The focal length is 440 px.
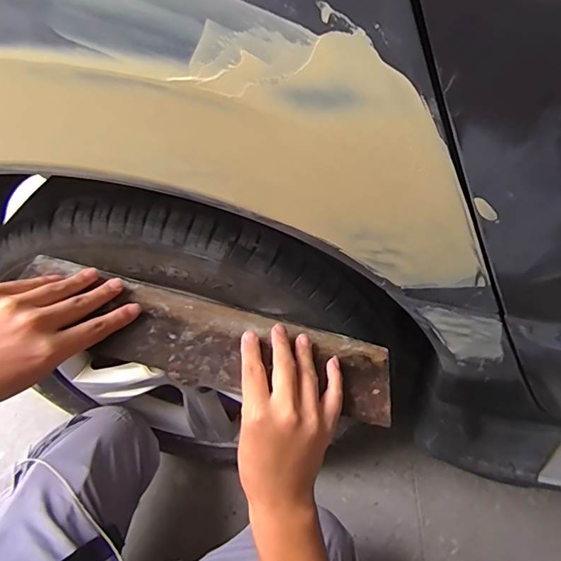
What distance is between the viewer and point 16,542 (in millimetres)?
543

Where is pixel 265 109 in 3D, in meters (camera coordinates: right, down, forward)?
(-0.011, -0.122, 0.315)

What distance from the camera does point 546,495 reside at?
946 mm

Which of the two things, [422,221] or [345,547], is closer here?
[422,221]

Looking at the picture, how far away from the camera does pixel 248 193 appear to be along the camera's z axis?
0.373 metres

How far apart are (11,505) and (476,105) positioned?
704 mm

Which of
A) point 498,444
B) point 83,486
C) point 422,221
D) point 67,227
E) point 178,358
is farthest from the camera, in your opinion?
point 498,444

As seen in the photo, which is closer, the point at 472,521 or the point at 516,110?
the point at 516,110

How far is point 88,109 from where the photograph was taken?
33.6 cm

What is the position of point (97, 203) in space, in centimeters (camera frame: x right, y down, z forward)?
(-21.2, -8.9, 51.6)

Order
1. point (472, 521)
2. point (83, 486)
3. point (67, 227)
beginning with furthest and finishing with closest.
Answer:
point (472, 521)
point (83, 486)
point (67, 227)

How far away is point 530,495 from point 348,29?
102.9cm

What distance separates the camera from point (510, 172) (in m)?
0.323

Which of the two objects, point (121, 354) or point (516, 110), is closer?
point (516, 110)

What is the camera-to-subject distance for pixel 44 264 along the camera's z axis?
1.406 ft

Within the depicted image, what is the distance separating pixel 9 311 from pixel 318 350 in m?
0.274

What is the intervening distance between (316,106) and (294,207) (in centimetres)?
9.1

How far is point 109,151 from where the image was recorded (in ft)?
1.190

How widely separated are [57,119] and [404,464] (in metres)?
0.941

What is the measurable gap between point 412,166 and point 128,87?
214 mm

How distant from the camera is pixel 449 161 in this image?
323 mm

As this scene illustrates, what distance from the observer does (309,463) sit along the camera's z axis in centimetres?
37.6

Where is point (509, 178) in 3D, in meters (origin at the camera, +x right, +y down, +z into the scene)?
(0.170, -0.076, 0.328)
